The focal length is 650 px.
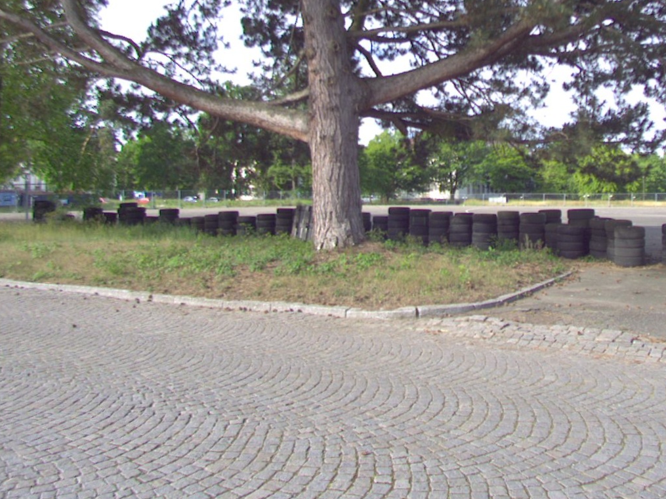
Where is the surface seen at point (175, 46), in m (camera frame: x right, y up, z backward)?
(-4.10, 5.20, -17.68)

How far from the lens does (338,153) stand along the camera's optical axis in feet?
38.6

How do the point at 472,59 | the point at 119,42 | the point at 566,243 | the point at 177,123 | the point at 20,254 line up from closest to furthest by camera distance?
1. the point at 472,59
2. the point at 566,243
3. the point at 20,254
4. the point at 119,42
5. the point at 177,123

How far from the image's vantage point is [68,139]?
23107 mm

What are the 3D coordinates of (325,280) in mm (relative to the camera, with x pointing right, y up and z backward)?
(-91, -439, -9655)

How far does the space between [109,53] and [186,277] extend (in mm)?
5513

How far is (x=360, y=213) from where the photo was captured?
39.9ft

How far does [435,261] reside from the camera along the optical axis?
10.6 m

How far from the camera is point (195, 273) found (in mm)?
11184

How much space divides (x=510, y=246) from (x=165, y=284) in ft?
24.7

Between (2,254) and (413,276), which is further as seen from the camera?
(2,254)

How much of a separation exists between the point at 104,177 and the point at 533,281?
58.4ft

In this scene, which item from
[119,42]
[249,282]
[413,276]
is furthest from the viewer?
[119,42]

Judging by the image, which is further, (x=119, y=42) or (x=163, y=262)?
(x=119, y=42)

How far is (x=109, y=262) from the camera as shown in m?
13.2

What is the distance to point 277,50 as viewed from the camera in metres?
15.9

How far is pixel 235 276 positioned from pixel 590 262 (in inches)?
297

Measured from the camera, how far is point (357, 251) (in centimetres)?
1131

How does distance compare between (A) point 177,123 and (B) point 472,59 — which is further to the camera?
(A) point 177,123

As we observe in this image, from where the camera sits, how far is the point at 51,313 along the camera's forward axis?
9336 millimetres

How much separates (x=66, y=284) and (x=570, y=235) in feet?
32.9

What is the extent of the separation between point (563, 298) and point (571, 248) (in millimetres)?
5646

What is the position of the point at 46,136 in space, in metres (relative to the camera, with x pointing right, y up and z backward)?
(-8.30, 3.30, -20.63)
